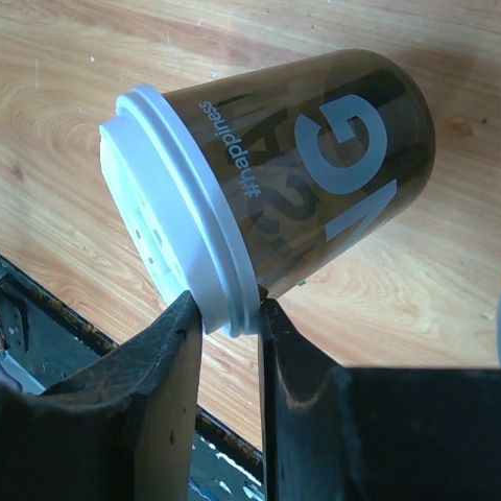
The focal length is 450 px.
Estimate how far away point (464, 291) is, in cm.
20.5
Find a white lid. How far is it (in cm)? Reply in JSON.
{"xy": [168, 195], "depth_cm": 11.5}
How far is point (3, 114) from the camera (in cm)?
38.7
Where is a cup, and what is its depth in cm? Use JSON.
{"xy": [266, 162], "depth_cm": 12.5}
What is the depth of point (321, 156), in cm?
13.4
